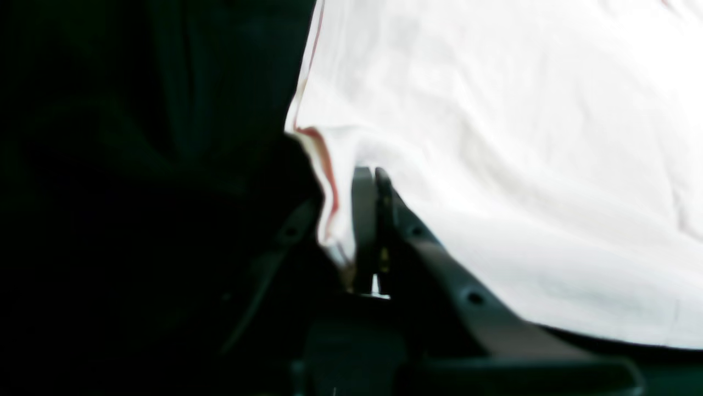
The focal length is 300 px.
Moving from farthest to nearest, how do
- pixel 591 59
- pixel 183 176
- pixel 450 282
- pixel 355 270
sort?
pixel 591 59
pixel 183 176
pixel 355 270
pixel 450 282

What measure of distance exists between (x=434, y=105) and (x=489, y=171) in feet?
0.265

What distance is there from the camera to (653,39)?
0.354 m

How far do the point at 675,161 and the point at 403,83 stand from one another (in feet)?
0.909

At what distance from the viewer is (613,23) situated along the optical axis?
355 mm

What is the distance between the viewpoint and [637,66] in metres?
0.335

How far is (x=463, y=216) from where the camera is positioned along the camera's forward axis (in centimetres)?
21.8

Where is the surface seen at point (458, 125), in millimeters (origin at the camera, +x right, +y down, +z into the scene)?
(94, -71, 279)

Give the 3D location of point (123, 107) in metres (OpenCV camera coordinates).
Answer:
(-0.191, -0.077, 0.242)

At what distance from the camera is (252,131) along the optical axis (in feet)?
0.835

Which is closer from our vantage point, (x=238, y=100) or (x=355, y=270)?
(x=355, y=270)

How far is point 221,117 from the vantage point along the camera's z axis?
25.6 centimetres

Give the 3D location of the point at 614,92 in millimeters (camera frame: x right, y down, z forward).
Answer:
(276, -116, 316)

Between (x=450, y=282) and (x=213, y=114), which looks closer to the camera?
(x=450, y=282)

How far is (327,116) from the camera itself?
0.867 feet

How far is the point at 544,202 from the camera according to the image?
0.262 metres

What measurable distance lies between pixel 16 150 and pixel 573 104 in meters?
0.492

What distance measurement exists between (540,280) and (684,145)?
24.6cm

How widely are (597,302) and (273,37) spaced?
14.12 inches

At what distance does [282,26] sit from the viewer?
11.96 inches

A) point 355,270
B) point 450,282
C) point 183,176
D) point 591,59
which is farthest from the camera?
point 591,59

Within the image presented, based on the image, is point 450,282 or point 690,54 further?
point 690,54

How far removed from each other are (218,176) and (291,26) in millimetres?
179
